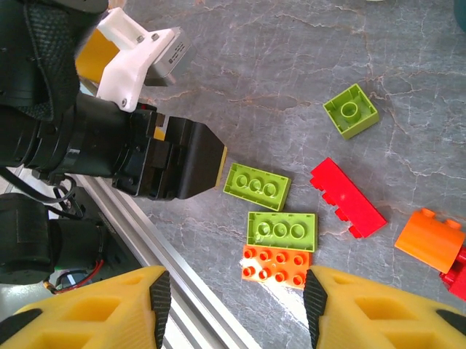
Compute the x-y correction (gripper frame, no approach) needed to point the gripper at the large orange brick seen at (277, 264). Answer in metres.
right: 0.036; down: 0.110

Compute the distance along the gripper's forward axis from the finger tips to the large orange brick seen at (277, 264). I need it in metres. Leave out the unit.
0.121

